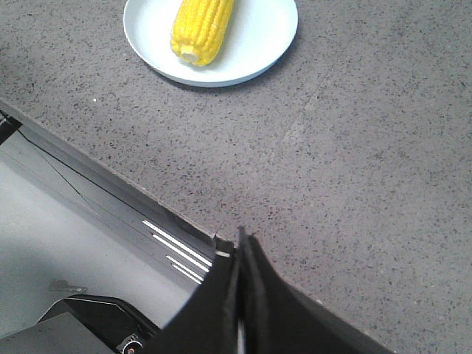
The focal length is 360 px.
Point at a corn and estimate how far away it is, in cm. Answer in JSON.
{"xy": [202, 20], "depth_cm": 35.0}
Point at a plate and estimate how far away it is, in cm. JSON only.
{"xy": [261, 29], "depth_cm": 40.3}
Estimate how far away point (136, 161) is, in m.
0.330
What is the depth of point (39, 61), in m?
0.379
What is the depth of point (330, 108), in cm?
36.1
